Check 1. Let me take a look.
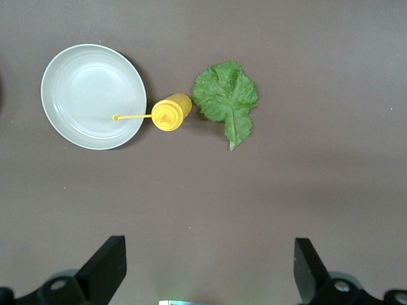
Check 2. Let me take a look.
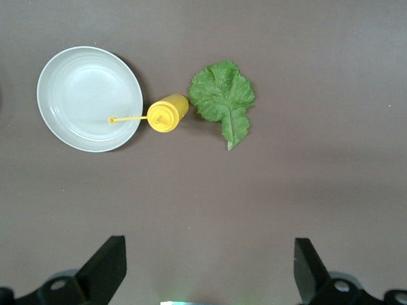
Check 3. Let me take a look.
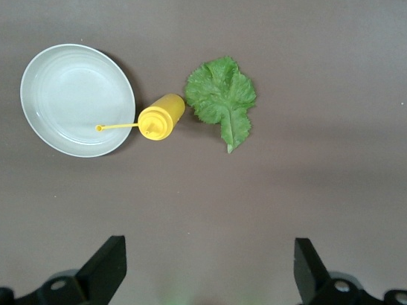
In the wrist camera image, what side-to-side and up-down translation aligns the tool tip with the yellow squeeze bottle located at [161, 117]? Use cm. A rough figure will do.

left 8, up 6

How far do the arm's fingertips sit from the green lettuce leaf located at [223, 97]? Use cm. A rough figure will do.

37

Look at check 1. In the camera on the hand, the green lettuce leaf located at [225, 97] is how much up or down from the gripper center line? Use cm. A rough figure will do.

up 10

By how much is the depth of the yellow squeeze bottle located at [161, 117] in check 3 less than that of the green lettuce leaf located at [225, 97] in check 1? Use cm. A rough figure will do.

17

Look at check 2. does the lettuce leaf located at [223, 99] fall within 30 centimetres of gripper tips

No

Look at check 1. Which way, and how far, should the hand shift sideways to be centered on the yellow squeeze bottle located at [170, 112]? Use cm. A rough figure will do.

left 8

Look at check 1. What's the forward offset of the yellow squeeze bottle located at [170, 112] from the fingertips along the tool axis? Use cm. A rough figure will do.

27

